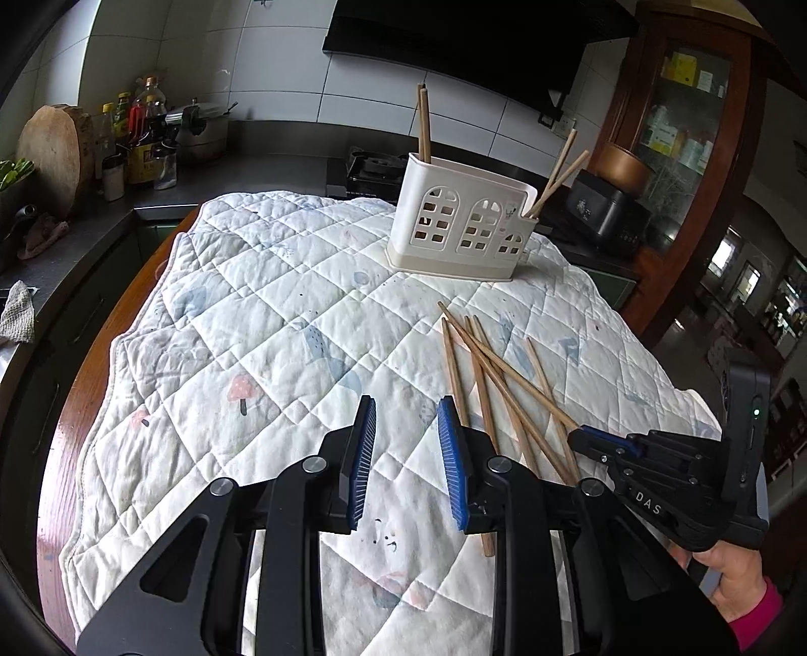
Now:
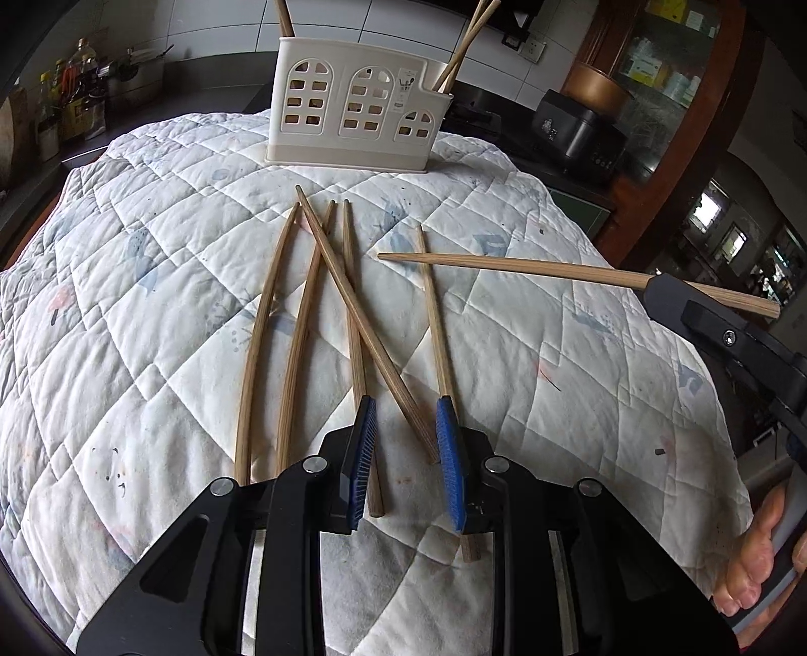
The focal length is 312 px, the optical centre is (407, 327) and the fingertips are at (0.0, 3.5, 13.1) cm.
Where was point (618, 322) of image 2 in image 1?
[652, 395]
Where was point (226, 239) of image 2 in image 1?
[404, 350]
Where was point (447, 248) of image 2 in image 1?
[546, 353]
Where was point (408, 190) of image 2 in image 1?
[508, 302]
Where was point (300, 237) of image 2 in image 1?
[457, 350]
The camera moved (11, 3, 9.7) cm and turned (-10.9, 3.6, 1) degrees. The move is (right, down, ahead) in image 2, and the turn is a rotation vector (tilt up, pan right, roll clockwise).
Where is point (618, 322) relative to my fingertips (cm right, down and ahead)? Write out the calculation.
In image 1: (652, 395)
Lens distortion: too large to triangulate
Depth ≈ 27.1 cm
Right of the camera ≈ 22.1 cm
Down from the camera ≈ -0.5 cm
Offset = (right, down, depth) - fingertips = (22.1, -0.5, 27.1) - (0.0, 3.5, 13.1) = (22.1, -4.0, 14.0) cm
Between the fingers? no
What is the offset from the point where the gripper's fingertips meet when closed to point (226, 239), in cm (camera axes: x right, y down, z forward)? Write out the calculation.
In image 1: (404, 350)
Lens distortion: too large to triangulate
Depth ≈ 19.1 cm
Right of the camera ≈ -13.0 cm
Down from the camera ≈ -6.3 cm
Offset = (right, down, depth) - fingertips = (-13.0, -6.3, 19.1) - (0.0, 3.5, 13.1) = (-13.0, -9.8, 6.0) cm
Between the fingers? no
